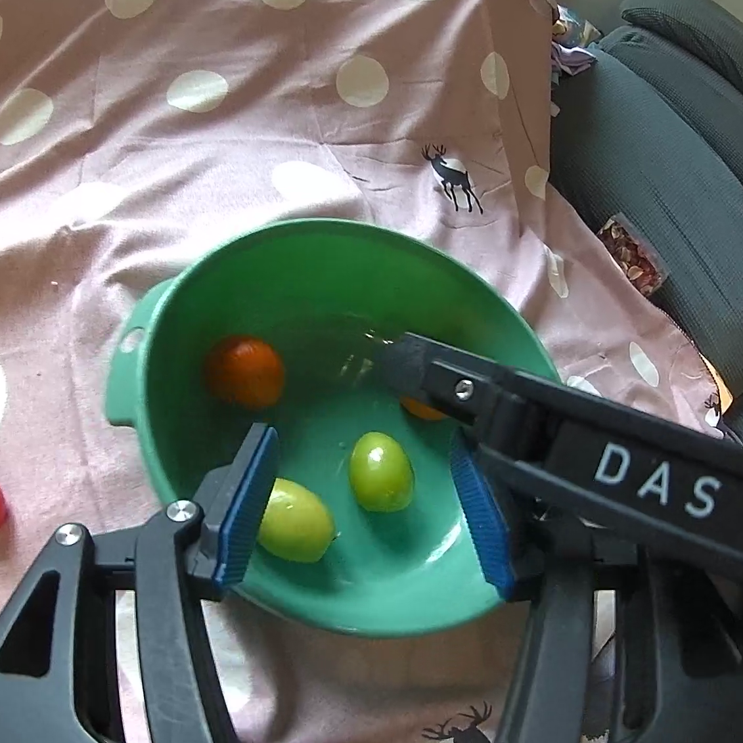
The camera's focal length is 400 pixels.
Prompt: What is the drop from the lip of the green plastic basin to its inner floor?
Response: 7 cm

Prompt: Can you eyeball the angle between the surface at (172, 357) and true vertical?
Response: 15°

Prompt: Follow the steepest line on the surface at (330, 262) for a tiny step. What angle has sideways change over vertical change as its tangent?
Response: 19°

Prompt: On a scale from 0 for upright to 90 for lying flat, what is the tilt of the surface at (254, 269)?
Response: 18°

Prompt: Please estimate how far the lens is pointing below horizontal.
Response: 52°

